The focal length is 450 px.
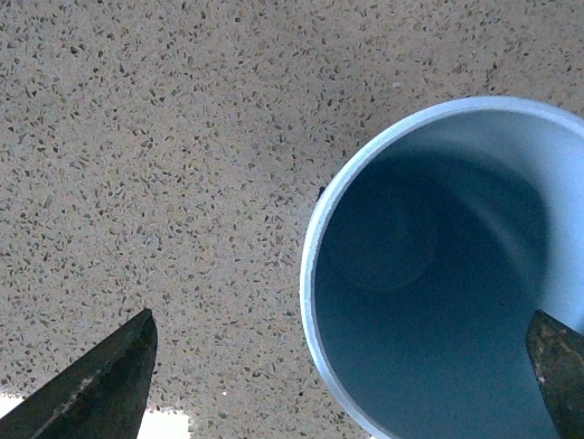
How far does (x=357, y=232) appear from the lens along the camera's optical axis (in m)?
0.20

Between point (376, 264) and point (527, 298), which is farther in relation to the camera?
point (376, 264)

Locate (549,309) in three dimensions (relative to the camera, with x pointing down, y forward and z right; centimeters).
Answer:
(2.5, 12.1, 7.1)

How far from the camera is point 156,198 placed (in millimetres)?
192

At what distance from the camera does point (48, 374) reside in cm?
19.4

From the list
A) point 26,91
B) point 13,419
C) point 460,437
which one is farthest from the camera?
point 26,91

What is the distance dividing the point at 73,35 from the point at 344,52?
0.11m

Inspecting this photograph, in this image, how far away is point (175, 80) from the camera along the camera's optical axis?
7.51 inches

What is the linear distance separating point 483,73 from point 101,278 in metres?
0.19

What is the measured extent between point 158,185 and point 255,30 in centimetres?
7.8

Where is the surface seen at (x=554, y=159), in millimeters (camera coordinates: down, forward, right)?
(-14, 104, 62)

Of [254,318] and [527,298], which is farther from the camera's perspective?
[254,318]

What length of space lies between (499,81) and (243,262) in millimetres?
138

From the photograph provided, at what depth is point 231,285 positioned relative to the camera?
0.19m

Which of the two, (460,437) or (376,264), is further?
(376,264)

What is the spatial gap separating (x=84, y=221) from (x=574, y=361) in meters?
0.18

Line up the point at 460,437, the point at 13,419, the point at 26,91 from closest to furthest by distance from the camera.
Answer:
the point at 13,419
the point at 460,437
the point at 26,91

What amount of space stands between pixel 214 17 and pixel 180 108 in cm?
4.1

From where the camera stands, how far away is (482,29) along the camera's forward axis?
196 mm

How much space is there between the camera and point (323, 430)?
0.20m

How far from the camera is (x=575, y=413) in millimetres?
83

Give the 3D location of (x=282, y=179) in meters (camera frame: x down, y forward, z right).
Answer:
(-0.017, 0.194, -0.004)

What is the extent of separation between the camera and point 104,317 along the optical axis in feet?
0.63
